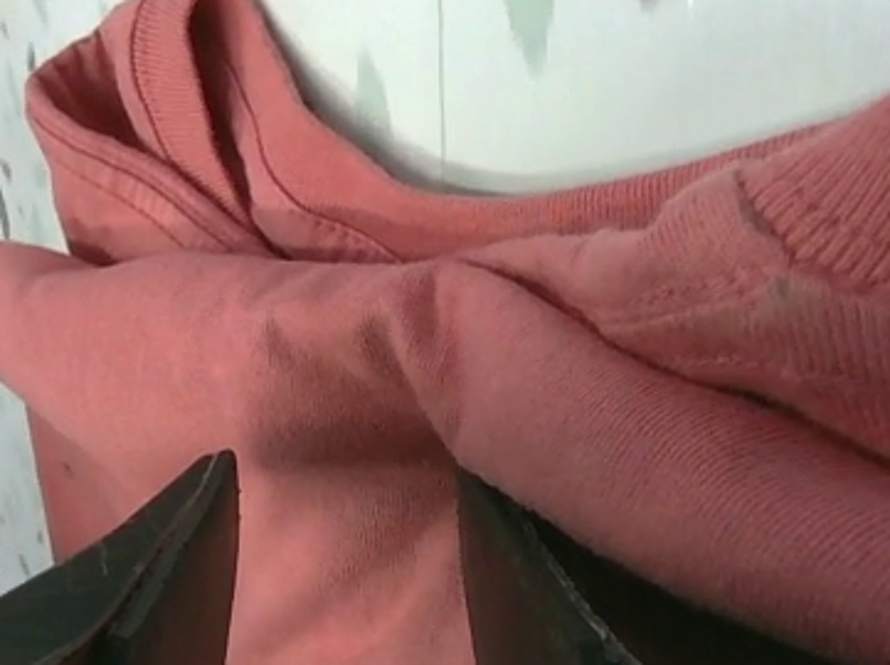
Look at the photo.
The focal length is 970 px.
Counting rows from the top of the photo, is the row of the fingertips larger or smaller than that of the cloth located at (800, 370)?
Larger

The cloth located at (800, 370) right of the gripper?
Yes

